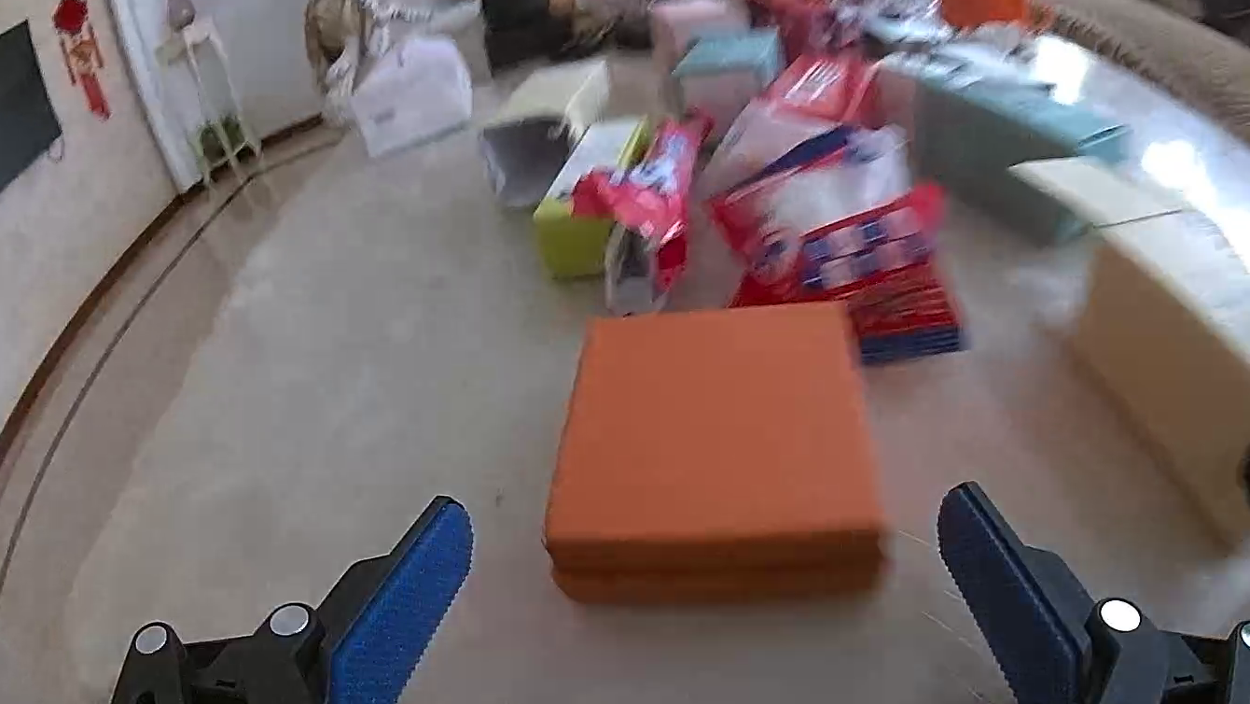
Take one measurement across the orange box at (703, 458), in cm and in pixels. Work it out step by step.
True span ≈ 6.4 cm
Opposite edges: (555, 467), (873, 448)
Span in the image = √((873 − 555)² + (467 − 448)²) = 319 px
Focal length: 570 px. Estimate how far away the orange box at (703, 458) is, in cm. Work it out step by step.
Depth = focal length × true span / span in the image = 570 × 6.4 / 319 = 11.4 cm
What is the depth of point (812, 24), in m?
0.333
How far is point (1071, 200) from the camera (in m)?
0.140
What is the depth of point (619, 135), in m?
0.246
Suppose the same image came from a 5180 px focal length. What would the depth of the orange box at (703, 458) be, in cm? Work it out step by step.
Depth = focal length × true span / span in the image = 5180 × 6.4 / 319 = 103.9 cm
